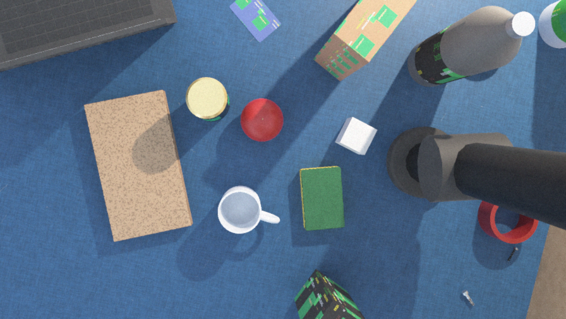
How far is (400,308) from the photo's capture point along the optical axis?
92.6cm

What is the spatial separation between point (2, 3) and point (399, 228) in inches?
32.48

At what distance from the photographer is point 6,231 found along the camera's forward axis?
0.868 meters

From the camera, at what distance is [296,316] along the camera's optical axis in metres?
0.912

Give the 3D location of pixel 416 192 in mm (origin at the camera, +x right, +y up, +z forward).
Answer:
(246, -61, 883)

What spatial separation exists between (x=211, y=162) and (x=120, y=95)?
8.07 inches

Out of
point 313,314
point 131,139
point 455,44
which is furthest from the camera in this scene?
point 131,139

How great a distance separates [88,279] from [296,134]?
18.37 inches

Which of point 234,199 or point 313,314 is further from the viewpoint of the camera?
point 234,199

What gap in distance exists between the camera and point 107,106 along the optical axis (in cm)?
84.3

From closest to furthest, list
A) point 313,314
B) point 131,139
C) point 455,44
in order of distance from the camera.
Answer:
point 455,44, point 313,314, point 131,139

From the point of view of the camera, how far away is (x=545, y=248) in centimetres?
109.7

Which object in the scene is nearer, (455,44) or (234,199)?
(455,44)

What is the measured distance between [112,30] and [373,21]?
46.7 centimetres

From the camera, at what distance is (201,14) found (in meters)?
0.878

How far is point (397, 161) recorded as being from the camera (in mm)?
879

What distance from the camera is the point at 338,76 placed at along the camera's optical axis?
2.875 feet

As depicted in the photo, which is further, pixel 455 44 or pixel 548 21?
pixel 548 21

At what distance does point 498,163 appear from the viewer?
568 millimetres

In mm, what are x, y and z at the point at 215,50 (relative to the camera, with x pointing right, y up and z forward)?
(-124, 199, 882)

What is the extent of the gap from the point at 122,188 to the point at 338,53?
0.440 meters

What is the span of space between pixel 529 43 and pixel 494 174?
0.487 metres

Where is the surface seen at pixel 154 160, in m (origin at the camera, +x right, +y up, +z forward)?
(-0.228, -0.002, 0.853)
